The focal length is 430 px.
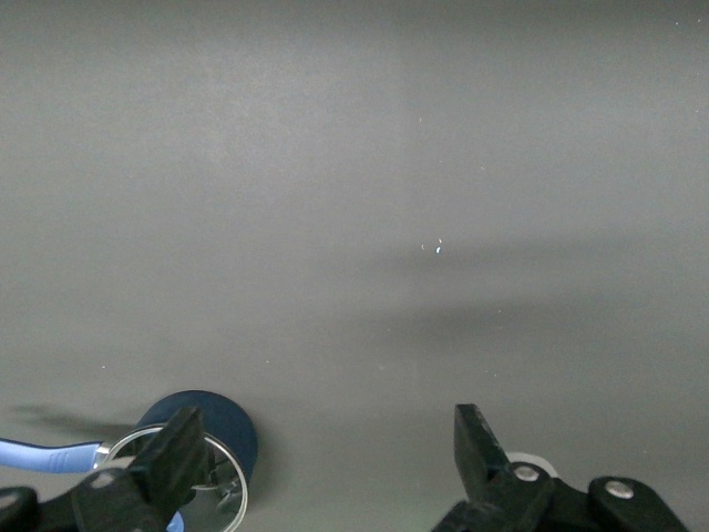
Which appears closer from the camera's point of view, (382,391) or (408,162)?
(408,162)

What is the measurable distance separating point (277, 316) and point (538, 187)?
0.344 m

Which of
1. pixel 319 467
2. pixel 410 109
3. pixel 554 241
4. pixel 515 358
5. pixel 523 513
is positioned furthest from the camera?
pixel 319 467

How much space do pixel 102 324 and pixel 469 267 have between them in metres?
0.457

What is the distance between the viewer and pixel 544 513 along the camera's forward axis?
0.096m

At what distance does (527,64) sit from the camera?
1.501 ft

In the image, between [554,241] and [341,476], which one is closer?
[554,241]

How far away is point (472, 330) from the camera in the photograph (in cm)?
53.4

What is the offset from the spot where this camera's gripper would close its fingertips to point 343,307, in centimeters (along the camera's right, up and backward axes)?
(-0.7, 1.7, -36.2)

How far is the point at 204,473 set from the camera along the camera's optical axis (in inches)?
22.07

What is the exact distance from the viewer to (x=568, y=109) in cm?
46.9

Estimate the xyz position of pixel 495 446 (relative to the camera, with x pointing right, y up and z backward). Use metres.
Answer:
(0.039, -0.050, -0.121)

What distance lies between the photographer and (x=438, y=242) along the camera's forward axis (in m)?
0.506

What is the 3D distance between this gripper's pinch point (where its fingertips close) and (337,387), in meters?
0.400

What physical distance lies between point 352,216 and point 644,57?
356 mm

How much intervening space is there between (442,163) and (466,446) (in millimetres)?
396

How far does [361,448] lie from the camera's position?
0.577 metres

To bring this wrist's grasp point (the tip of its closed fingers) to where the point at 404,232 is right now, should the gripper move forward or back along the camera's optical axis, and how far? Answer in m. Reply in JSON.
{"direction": "forward", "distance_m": 0.339}

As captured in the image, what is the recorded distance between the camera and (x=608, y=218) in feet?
1.638

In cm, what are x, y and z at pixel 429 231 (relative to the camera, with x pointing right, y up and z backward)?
(8.3, 4.6, -50.3)

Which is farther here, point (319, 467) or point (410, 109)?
point (319, 467)

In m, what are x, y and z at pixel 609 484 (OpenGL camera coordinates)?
(0.059, -0.050, -0.100)

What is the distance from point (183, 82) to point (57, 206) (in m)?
0.209

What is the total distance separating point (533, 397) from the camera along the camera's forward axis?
55.7cm

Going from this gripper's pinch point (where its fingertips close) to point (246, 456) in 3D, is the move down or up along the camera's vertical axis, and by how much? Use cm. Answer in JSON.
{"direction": "down", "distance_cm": 16.9}

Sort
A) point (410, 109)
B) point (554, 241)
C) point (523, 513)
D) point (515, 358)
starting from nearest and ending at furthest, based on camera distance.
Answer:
point (523, 513)
point (410, 109)
point (554, 241)
point (515, 358)

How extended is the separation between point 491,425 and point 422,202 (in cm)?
31.0
